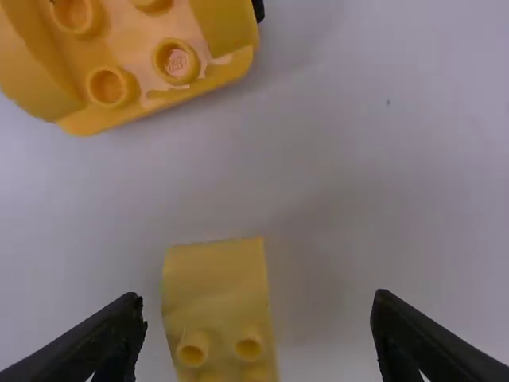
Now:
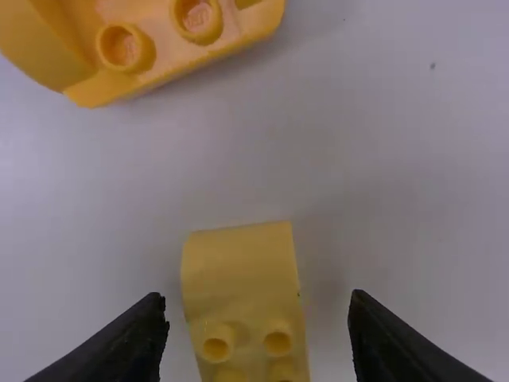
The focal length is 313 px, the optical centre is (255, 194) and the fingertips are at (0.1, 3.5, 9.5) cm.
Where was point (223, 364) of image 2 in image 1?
[200, 368]
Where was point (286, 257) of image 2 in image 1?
[257, 271]
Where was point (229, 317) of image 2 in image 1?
[204, 325]
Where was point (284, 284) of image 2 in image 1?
[254, 295]
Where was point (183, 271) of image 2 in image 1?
[162, 281]
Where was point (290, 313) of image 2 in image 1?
[260, 322]
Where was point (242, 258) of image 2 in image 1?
[216, 271]
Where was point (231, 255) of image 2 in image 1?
[206, 268]
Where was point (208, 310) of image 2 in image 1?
[185, 318]
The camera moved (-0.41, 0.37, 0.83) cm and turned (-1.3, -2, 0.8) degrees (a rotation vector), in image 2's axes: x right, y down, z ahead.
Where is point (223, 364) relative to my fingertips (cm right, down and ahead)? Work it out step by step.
Same point in image 1: (200, 368)
Lens distortion: small
With the camera's turn undone = (200, 368) rotated by (1.3, 2, -0.8) degrees = (214, 359)
Parallax in x = 214 - 223 = -9 px, too small to triangulate
Depth ~ 8.1 cm
Right of the camera = (x - centre x) * depth / focal length = (223 - 255) * 8.1 / 313 = -0.8 cm
Down from the camera = (y - centre y) * depth / focal length = (364 - 194) * 8.1 / 313 = 4.4 cm
Offset = (right, down, depth) - fingertips = (-0.8, 4.4, 8.1) - (0.1, 3.5, 9.5) = (-0.9, 0.9, -1.4) cm
Is that point where the fingertips would close? yes
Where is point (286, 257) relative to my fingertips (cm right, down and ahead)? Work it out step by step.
Same point in image 1: (257, 271)
Lens distortion: small
With the camera's turn undone = (257, 271) rotated by (1.3, 2, -0.8) degrees = (269, 263)
Parallax in x = 269 - 286 = -17 px
Pixels from centre = 269 - 255 = 14 px
Depth = (focal length * move right - pixels from centre * move ahead) / parallax = (313 * (-0.41) - 14 * 0.83) / (-17) = (-128.33 - 11.62) / (-17) = -139.95 / (-17) = 8.2 cm
Right of the camera = (x - centre x) * depth / focal length = (286 - 255) * 8.2 / 313 = 0.8 cm
Down from the camera = (y - centre y) * depth / focal length = (257 - 194) * 8.2 / 313 = 1.7 cm
Offset = (right, down, depth) - fingertips = (0.8, 1.7, 8.2) - (0.1, 3.5, 9.5) = (0.7, -1.8, -1.3) cm
Is that point where the fingertips would close? no
